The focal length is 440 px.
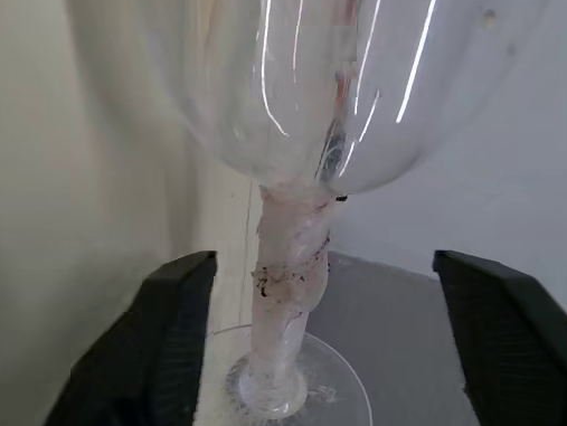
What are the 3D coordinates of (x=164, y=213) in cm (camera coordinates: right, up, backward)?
(-3.1, 0.0, -11.7)

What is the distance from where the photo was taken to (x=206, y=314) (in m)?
0.09

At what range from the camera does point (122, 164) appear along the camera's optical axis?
3.73 inches

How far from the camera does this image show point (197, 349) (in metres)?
0.08

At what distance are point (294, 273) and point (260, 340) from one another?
0.098ft

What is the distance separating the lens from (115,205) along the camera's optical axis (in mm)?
95

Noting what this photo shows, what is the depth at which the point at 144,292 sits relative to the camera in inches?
3.03

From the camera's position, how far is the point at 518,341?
0.231 ft

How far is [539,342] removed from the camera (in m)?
0.07

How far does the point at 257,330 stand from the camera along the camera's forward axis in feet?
0.42

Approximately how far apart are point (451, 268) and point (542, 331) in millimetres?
28

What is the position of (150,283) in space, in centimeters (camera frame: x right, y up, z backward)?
(-2.4, -1.3, -7.9)

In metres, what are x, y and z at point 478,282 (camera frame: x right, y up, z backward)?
(0.037, -0.013, -0.082)

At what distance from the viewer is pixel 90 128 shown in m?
0.09
